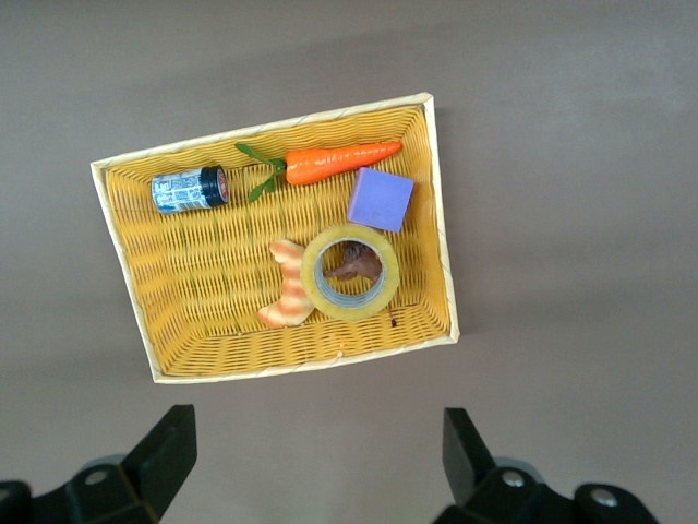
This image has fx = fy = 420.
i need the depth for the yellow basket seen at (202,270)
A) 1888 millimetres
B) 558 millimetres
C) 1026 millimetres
B
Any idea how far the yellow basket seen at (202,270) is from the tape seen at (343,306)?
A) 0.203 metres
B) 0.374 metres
A
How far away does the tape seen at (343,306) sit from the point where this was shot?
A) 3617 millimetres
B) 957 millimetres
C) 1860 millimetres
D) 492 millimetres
D
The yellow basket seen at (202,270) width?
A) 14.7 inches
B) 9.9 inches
A
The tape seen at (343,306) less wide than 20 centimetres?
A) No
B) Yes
B
